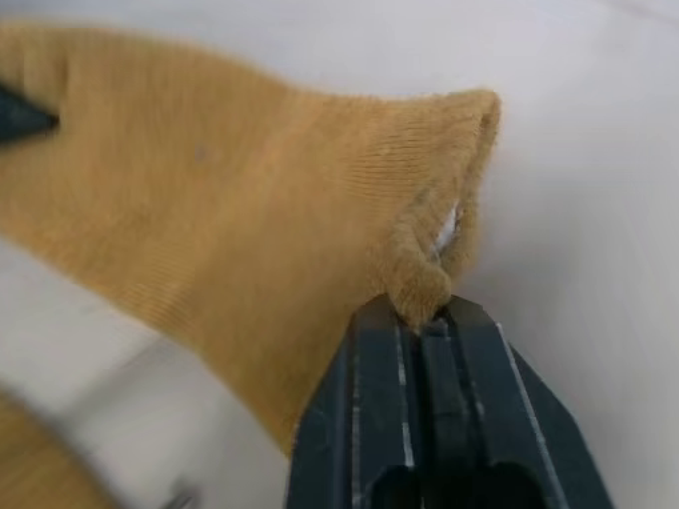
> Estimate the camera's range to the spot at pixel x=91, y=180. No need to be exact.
approximately 0.14m
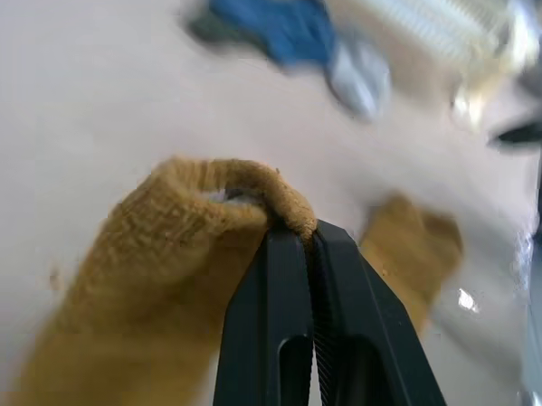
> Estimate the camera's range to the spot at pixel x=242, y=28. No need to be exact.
approximately 0.38m
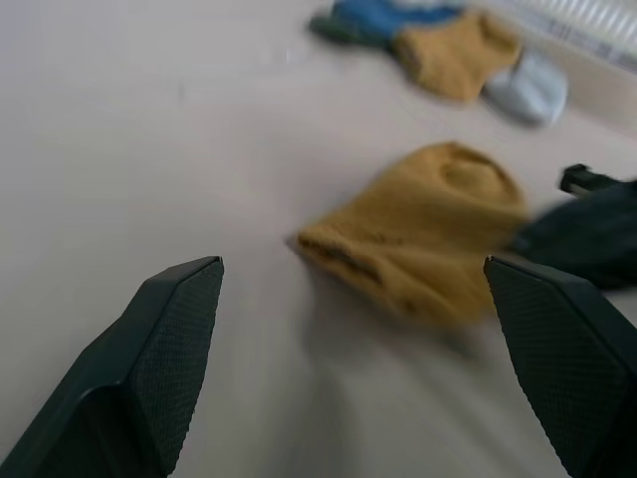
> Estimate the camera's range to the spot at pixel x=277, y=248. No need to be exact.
approximately 0.16m
